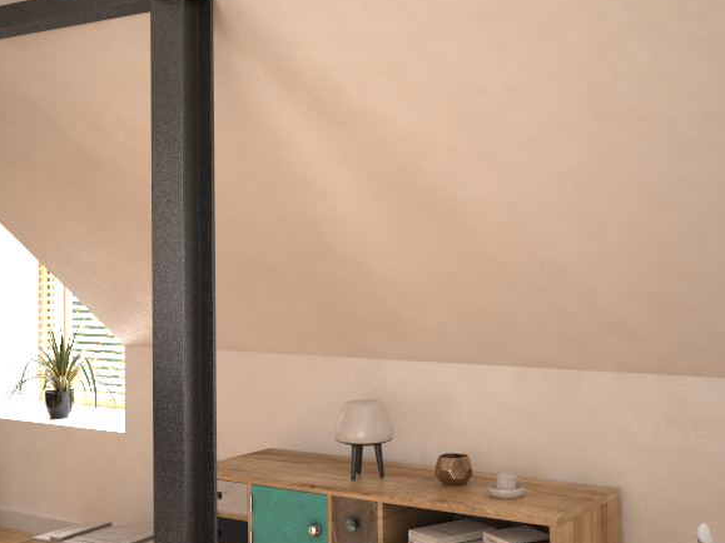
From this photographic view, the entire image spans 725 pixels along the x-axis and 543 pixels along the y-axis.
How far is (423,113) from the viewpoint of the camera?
3.51m

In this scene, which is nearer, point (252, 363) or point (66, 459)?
point (252, 363)

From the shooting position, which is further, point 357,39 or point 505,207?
point 505,207

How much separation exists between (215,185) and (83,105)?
581mm

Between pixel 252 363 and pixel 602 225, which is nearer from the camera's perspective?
pixel 602 225

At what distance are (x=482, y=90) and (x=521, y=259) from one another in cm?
84

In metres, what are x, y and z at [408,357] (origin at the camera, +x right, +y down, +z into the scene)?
(0.20, 0.37, 4.88)

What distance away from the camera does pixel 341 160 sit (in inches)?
153

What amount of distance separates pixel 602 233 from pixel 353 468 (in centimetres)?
153

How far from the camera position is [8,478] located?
21.4 ft

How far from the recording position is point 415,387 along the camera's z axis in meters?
4.89

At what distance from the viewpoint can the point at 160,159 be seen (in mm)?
3361

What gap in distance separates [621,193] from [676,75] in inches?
22.2

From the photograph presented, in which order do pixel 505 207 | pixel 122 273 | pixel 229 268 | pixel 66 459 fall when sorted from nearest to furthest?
1. pixel 505 207
2. pixel 229 268
3. pixel 122 273
4. pixel 66 459

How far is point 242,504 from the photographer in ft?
15.4

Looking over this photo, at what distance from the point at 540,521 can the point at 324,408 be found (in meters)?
1.53

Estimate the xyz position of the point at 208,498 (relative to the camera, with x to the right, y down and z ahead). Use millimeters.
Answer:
(-469, 693, 3449)

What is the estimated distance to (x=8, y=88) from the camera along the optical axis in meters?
4.31

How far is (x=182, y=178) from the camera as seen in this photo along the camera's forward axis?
3.31 m

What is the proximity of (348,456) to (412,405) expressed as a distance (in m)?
0.43

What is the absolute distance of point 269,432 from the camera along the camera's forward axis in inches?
212

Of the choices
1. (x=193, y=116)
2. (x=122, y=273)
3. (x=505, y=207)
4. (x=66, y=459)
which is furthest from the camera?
(x=66, y=459)

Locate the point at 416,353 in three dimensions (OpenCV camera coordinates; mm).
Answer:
(235, 354, 4825)
